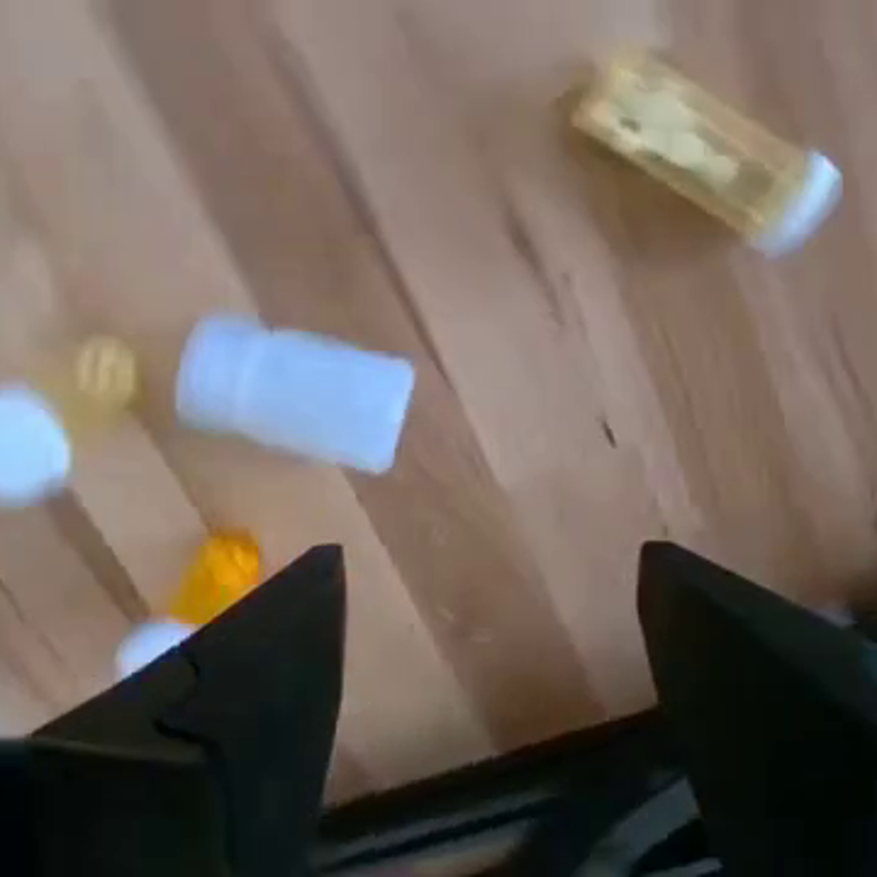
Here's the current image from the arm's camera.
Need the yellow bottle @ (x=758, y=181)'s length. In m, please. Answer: 0.073 metres
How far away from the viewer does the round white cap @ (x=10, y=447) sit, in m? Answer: 0.188 metres
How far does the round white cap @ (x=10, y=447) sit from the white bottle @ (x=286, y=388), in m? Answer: 0.068 metres
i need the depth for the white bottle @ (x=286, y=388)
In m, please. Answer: 0.189 metres
